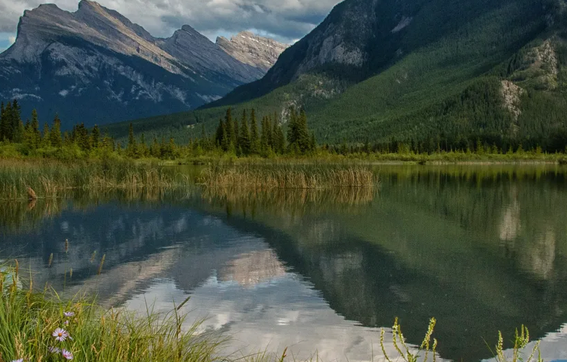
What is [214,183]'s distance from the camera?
137 ft

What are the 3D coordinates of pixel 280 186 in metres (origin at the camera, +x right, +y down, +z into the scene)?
(-0.19, 0.41, 40.70)

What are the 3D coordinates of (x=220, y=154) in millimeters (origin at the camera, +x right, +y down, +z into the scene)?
(-7633, -3152, 73299)

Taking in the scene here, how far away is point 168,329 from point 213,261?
25.9ft

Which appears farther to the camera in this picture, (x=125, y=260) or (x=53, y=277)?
(x=125, y=260)

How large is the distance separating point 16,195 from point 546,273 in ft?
90.8

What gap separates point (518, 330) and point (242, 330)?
173 inches

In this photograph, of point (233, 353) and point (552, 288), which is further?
point (552, 288)

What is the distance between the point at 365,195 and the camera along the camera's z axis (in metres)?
35.8

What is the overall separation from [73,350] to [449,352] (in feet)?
17.4

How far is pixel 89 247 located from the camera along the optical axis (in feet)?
59.4

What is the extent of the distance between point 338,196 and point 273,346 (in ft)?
88.1

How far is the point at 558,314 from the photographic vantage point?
10716mm

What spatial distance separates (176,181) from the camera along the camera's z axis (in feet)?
146

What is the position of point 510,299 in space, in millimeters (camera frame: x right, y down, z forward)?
(4490, 2332, 11890)

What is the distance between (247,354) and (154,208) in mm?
22367

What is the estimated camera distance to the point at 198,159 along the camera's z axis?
76844 millimetres

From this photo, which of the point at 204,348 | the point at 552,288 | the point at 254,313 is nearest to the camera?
the point at 204,348

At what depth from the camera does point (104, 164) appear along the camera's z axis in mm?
45199

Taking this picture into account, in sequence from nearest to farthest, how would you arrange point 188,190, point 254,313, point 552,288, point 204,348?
point 204,348 < point 254,313 < point 552,288 < point 188,190

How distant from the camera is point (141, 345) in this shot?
6.33m

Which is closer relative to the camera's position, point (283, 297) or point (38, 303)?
point (38, 303)

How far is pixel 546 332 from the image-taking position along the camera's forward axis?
958 cm
